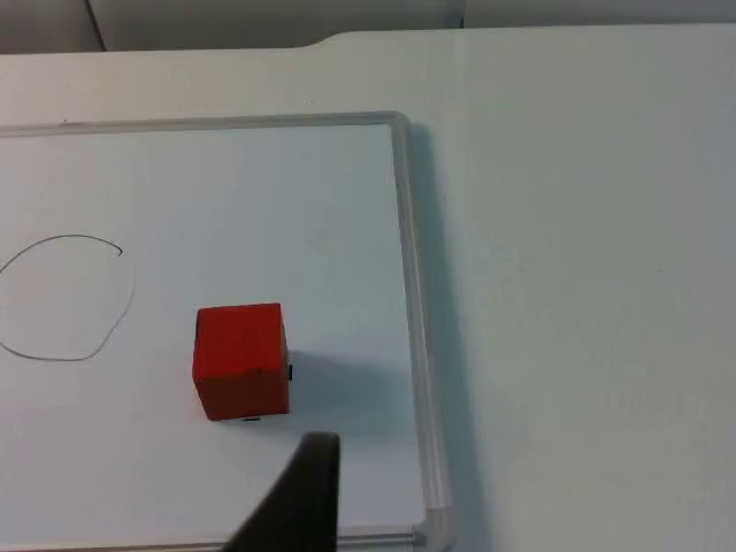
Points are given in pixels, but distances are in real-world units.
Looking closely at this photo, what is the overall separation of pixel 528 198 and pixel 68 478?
382 millimetres

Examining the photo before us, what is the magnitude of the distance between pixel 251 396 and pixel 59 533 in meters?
0.12

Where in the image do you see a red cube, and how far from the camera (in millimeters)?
(242, 361), 385 millimeters

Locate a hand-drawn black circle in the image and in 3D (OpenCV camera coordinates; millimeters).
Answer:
[63,300], at (-210, 3, 489)

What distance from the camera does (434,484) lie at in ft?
1.30

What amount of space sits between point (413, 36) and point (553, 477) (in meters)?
0.49

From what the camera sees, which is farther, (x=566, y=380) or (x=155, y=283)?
(x=155, y=283)

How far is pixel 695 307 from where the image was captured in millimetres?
479

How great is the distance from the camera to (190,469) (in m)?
0.41

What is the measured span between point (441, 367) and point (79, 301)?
0.828 feet

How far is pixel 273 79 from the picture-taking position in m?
0.68

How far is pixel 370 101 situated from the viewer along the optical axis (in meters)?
0.65

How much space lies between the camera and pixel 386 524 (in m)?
0.38

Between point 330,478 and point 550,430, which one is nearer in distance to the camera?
point 330,478

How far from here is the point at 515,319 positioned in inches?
18.78

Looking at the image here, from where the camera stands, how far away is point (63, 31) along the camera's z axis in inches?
30.48

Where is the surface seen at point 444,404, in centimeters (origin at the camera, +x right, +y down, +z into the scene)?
(4.8, 6.7, 43.3)

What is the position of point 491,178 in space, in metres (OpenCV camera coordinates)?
(0.102, -0.096, 0.574)

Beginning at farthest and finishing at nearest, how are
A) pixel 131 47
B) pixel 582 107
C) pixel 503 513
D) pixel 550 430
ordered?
1. pixel 131 47
2. pixel 582 107
3. pixel 550 430
4. pixel 503 513
